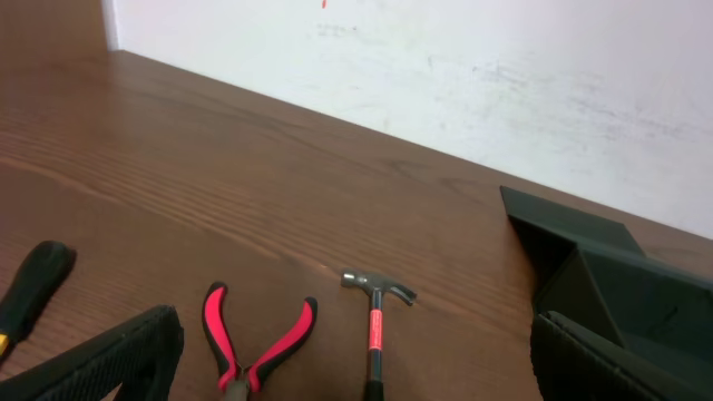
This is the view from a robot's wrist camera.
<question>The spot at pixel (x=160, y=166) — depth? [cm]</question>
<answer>The spot at pixel (x=160, y=166) sits about 39.6 centimeters away.</answer>
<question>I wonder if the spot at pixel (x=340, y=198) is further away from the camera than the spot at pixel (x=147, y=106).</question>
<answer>no</answer>
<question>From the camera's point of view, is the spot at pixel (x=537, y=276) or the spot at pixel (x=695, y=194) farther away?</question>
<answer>Looks like the spot at pixel (x=695, y=194).</answer>
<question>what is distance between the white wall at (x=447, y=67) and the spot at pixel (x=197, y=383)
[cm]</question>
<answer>Best guess: 50.6 centimeters.</answer>
